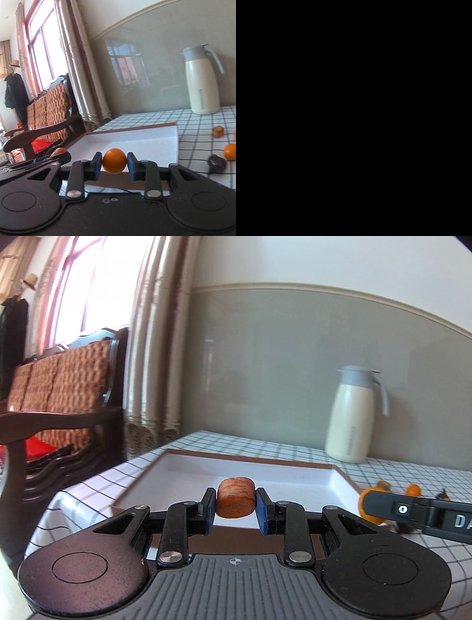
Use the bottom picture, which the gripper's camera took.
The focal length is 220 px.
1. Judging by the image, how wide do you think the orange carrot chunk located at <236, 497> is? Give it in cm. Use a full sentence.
The physical width of the orange carrot chunk located at <236, 497> comes out to 2.3cm.
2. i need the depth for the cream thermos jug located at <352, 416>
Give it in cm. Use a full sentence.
Relative to the camera, the cream thermos jug located at <352, 416> sits at a depth of 52.4cm.
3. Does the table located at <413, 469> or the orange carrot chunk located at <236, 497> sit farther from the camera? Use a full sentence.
From the camera's viewpoint, the farther of the table located at <413, 469> and the orange carrot chunk located at <236, 497> is the table.
